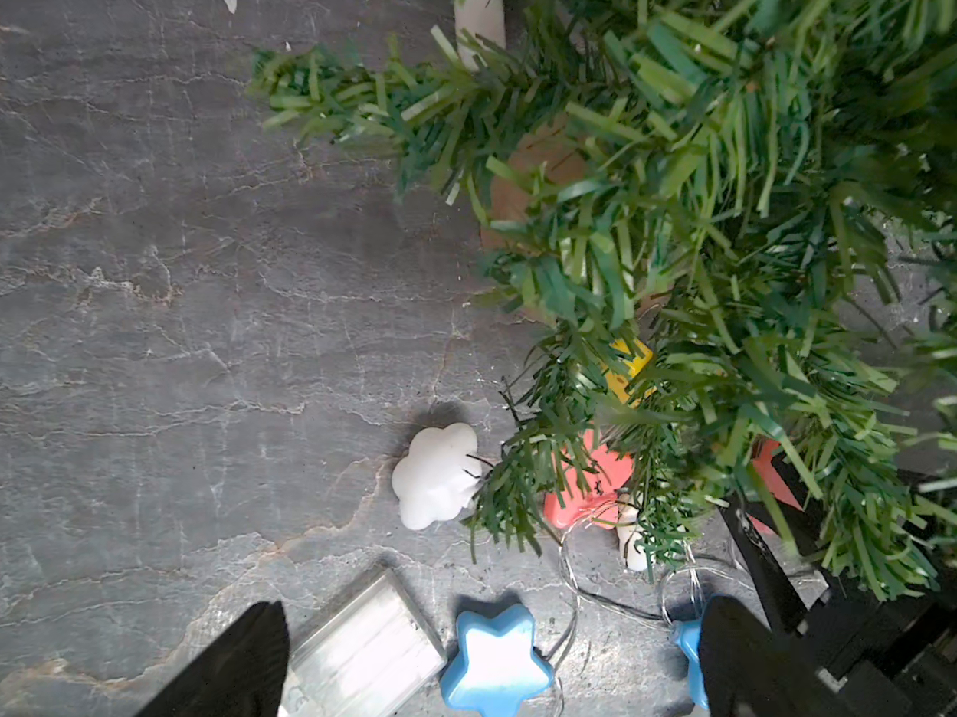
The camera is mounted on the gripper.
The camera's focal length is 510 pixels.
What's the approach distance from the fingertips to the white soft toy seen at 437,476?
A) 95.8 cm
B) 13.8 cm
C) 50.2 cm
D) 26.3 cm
B) 13.8 cm
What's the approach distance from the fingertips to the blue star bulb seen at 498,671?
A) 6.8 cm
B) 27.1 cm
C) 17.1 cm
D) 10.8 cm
D) 10.8 cm
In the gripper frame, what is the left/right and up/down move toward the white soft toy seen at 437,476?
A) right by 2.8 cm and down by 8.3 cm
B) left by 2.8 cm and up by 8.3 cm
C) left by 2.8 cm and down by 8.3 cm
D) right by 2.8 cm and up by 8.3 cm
C) left by 2.8 cm and down by 8.3 cm
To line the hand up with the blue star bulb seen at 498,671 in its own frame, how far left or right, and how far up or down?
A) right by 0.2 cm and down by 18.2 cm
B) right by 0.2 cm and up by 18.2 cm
A) right by 0.2 cm and down by 18.2 cm
